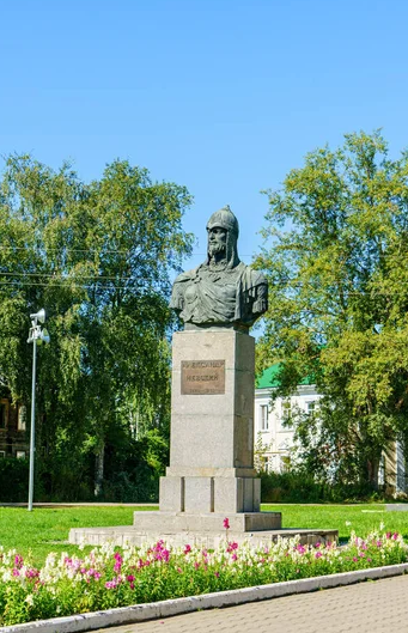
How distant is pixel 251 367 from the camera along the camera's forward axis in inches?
658

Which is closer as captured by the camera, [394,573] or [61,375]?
[394,573]

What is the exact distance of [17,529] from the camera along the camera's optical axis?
19.8 metres

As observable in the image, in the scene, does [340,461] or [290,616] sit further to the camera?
[340,461]

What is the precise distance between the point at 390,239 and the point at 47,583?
38.3 meters

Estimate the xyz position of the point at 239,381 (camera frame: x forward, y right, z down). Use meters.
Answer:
(16.39, 0.55, 0.99)

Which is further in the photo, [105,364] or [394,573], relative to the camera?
[105,364]

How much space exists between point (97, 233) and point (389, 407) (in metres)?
14.6

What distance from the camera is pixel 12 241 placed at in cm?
4116

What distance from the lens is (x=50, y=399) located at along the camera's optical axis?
42.6 metres

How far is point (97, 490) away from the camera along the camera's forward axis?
45067 mm

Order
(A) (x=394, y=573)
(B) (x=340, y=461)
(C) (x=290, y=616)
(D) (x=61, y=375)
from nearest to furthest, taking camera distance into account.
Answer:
(C) (x=290, y=616), (A) (x=394, y=573), (D) (x=61, y=375), (B) (x=340, y=461)

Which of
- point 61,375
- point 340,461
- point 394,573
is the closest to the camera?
point 394,573

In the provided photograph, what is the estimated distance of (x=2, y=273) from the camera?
41.1 meters

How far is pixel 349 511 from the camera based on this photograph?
107ft

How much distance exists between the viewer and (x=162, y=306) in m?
44.6

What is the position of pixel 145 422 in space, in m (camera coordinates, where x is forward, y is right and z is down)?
(45.55, -2.50, 4.54)

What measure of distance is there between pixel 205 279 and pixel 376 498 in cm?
3194

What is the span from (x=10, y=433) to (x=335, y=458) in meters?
21.9

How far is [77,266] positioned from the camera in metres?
41.8

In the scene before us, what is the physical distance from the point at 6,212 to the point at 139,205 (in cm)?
587

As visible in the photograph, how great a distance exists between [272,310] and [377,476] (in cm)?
944

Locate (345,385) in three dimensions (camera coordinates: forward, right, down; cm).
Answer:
(4668, 617, 303)
